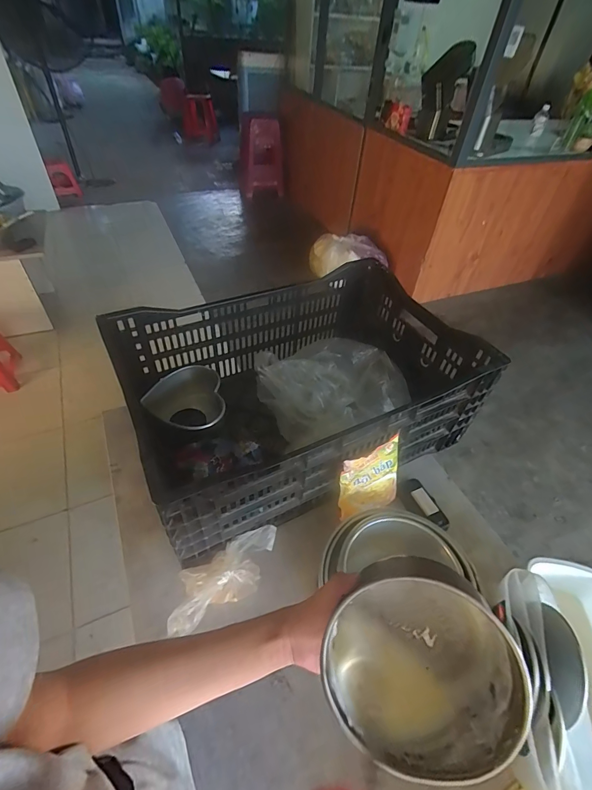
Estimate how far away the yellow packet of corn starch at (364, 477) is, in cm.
62.3
